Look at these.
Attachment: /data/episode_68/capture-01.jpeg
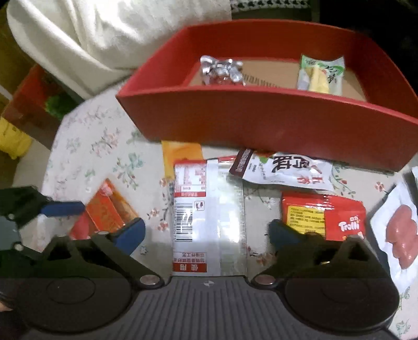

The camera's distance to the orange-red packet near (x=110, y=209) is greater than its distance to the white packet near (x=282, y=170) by 3.3cm.
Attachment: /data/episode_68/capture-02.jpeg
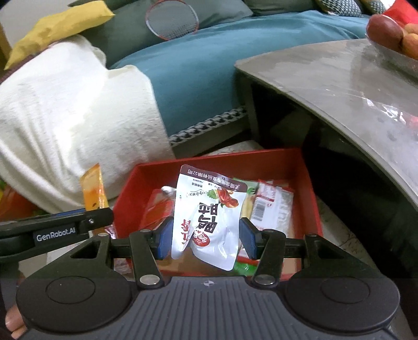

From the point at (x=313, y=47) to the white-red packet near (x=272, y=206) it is 31.3cm.
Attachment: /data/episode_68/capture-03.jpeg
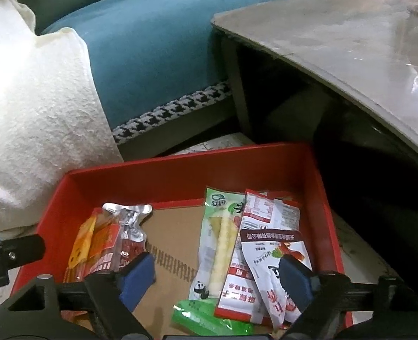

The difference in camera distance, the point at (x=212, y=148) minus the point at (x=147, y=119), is 6.6cm.
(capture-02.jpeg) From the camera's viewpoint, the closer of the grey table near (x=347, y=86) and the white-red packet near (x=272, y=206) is the grey table.
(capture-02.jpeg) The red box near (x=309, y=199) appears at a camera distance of 20.4cm.
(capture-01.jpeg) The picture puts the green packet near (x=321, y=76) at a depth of 18.7cm.
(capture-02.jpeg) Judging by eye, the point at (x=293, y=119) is 22.9cm from the camera.
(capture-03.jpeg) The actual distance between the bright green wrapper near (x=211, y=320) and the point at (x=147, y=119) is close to 22.3cm.
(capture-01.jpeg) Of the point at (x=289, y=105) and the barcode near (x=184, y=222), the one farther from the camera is the barcode near (x=184, y=222).
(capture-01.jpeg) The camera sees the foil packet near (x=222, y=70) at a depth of 21.3cm.
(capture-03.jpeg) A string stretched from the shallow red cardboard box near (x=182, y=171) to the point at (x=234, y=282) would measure 12.6cm.
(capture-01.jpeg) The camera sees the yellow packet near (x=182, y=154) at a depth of 19.5cm.
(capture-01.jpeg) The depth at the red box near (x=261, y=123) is 14.4cm.
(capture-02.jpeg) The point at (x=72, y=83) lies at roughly 33.4cm from the camera.
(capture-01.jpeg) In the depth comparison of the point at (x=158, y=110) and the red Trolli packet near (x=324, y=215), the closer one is the red Trolli packet near (x=324, y=215).
